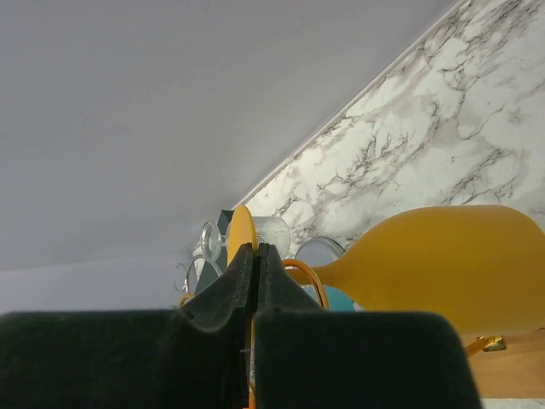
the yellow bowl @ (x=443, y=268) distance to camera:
0.145 m
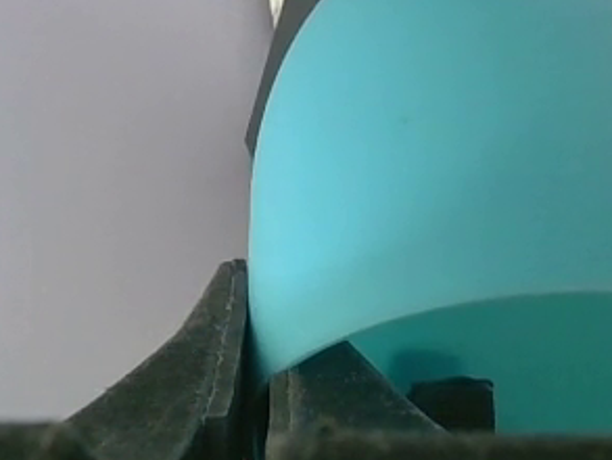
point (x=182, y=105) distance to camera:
0.993 m
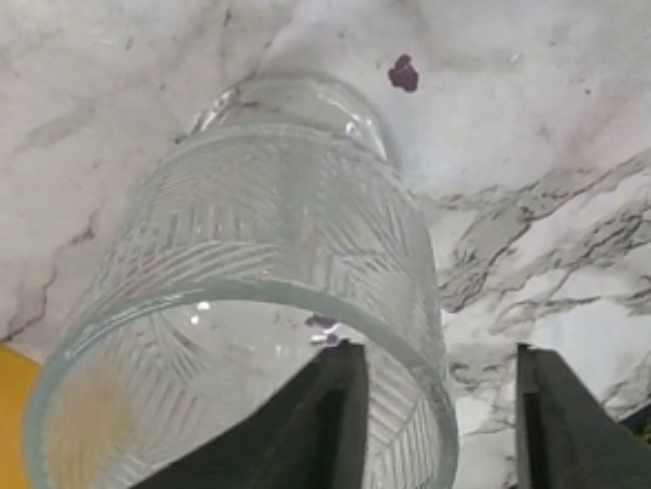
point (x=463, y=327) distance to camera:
0.265 m
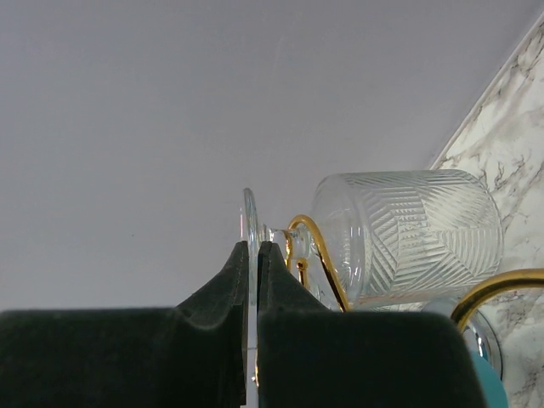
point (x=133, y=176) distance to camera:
0.495 m
